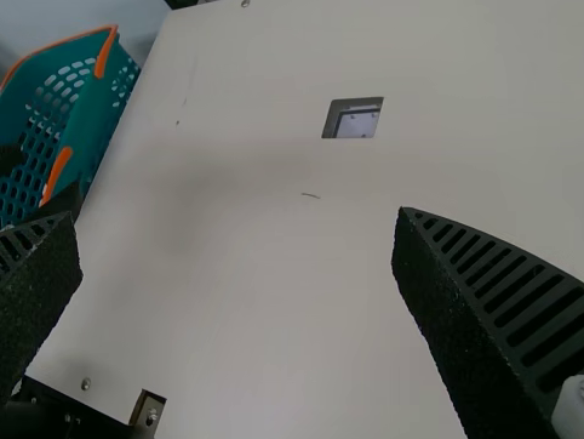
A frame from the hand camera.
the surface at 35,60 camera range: 86cm
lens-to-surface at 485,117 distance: 46cm
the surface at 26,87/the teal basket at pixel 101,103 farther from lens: The surface at 26,87
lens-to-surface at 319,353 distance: 44cm
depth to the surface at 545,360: 7cm
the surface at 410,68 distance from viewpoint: 52cm
